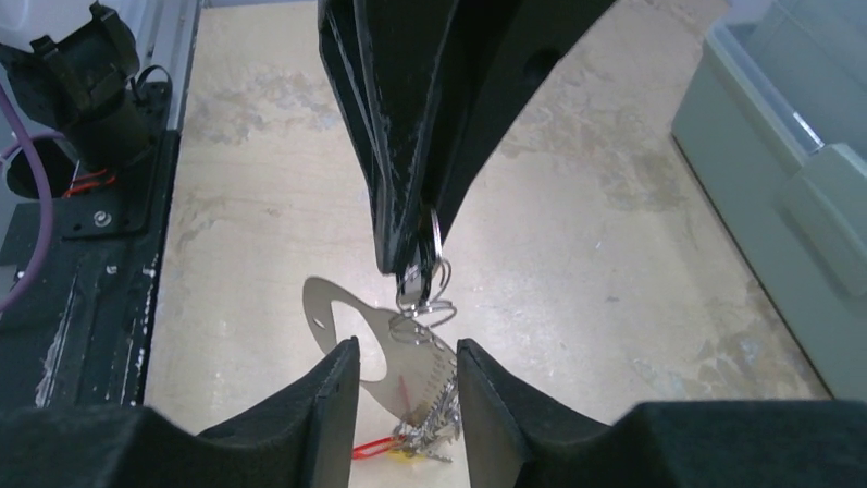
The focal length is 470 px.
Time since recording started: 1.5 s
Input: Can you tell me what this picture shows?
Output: A black gripper and a dark arm-like part with a thin wire loop hover over a worn, pale surface, with a flat metal piece below, a pale bin to the right and dark equipment with a purple cable to the left.
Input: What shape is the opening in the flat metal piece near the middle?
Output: It's a rounded, roughly teardrop-like opening.
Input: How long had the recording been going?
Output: 1.5 seconds
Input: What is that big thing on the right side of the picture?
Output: It's a pale grey-green plastic bin or container.
Input: Is the point @ (371,449) leftwards compared to the claw?
Output: yes
